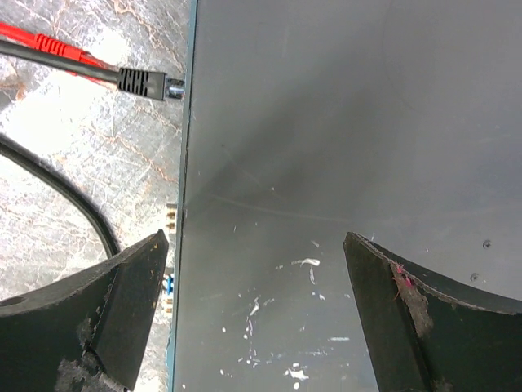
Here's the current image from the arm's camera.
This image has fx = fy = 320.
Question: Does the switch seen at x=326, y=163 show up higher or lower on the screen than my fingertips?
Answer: higher

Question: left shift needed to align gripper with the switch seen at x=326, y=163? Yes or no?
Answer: no

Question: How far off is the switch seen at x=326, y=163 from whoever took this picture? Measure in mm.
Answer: approx. 169 mm

